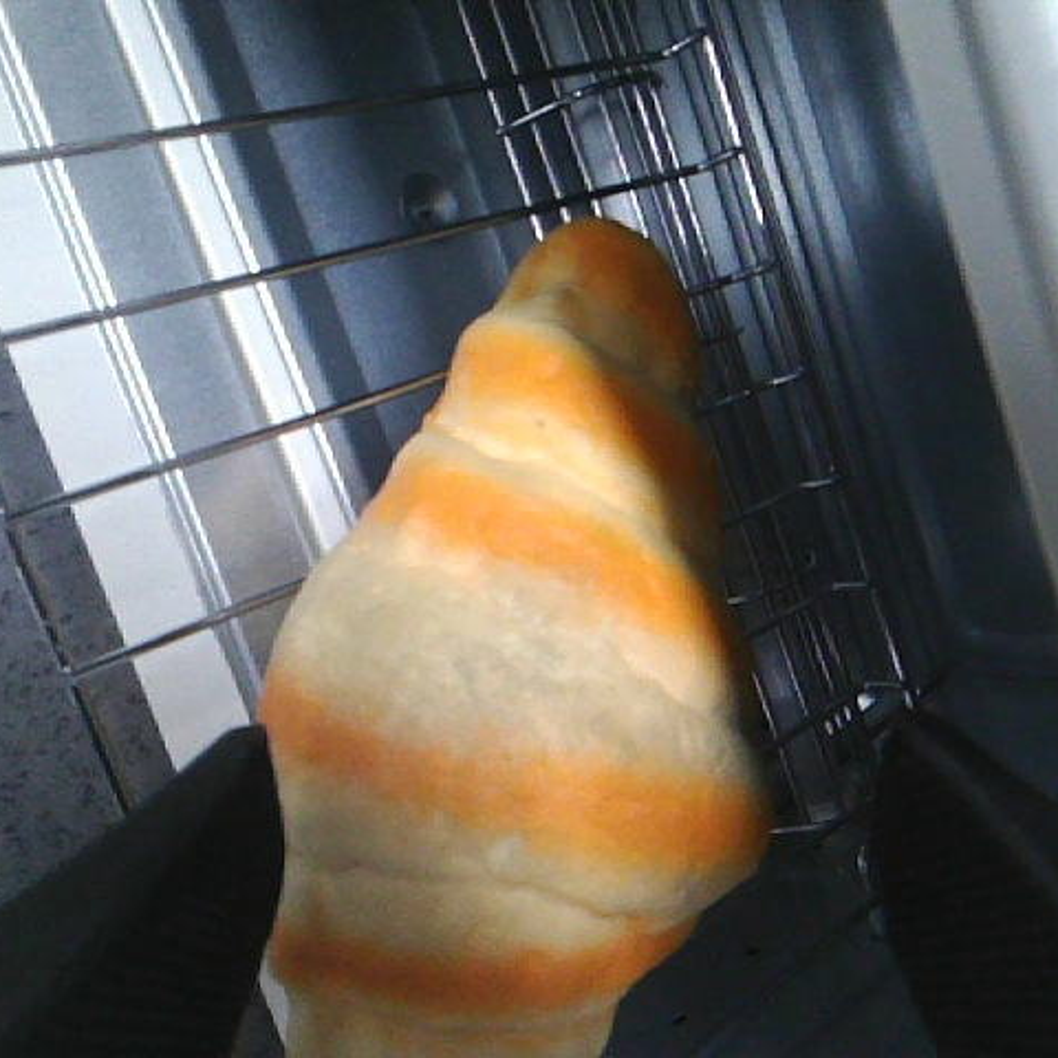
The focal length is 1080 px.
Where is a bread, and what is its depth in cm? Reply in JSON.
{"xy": [508, 682], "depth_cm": 14.3}
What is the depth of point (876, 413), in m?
0.31
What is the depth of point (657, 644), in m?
0.15
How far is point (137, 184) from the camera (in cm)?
19.9
